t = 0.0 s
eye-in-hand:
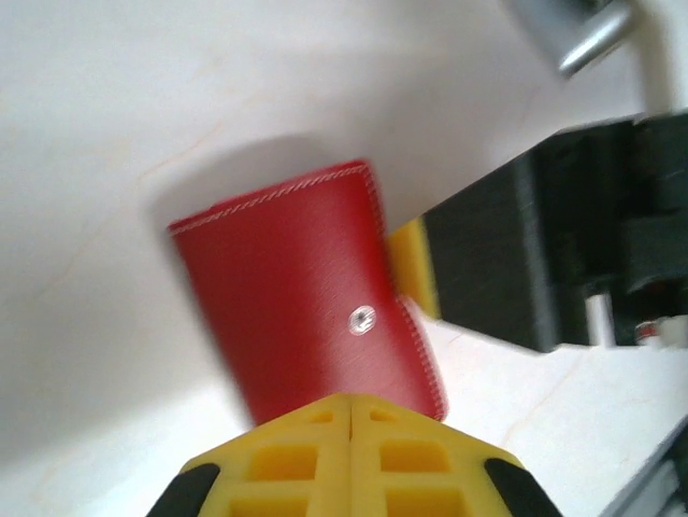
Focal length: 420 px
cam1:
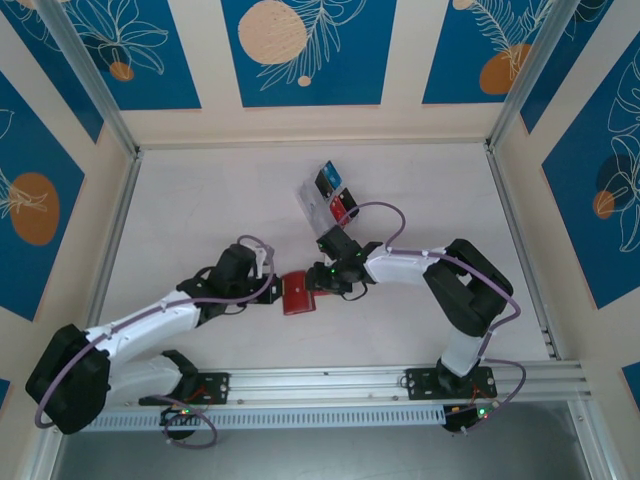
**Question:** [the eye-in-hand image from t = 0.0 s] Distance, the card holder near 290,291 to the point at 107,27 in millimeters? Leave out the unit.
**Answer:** 110

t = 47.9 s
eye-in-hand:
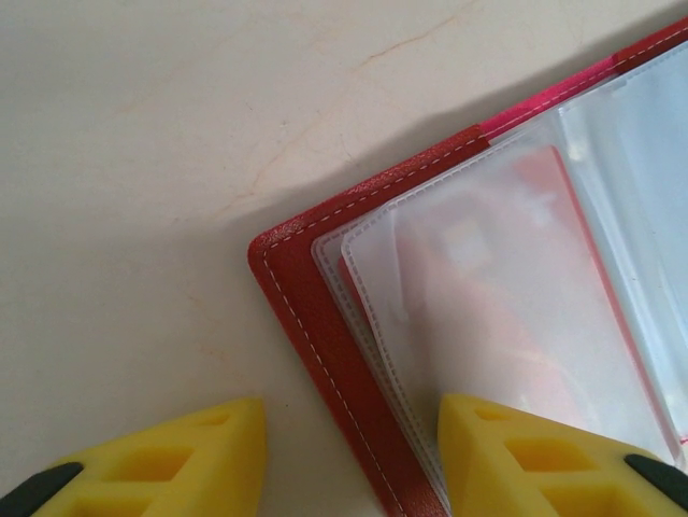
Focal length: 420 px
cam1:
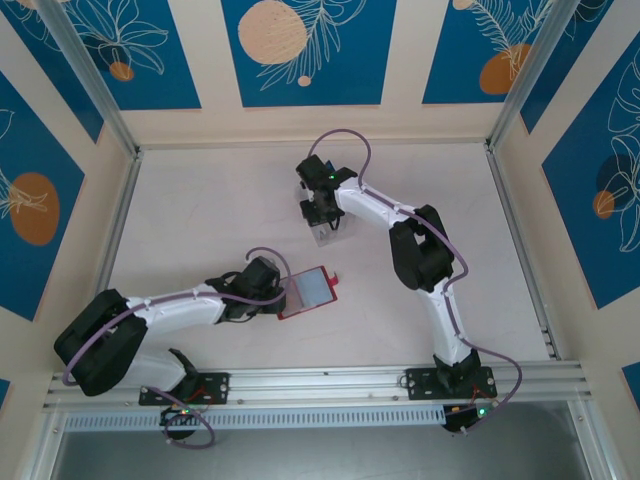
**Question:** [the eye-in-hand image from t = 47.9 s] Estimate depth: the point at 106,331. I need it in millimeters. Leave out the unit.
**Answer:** 85

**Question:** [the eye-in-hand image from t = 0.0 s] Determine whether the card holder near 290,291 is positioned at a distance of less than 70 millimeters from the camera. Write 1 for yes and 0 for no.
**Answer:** 0

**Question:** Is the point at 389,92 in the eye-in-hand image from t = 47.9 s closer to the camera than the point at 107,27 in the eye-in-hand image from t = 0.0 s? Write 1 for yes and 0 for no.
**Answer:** 1

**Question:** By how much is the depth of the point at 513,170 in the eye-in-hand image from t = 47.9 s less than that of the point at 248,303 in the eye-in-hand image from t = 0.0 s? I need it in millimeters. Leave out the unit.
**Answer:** 35

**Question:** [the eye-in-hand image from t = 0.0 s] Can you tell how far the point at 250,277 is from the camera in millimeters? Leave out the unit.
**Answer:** 137

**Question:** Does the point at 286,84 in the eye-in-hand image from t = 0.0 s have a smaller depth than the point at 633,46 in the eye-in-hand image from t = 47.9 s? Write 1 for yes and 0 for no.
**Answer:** 0

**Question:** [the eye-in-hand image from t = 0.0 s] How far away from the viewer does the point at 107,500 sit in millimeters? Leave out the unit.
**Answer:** 130

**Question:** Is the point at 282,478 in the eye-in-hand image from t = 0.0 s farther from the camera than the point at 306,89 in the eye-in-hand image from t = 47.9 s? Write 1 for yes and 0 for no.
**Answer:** 0

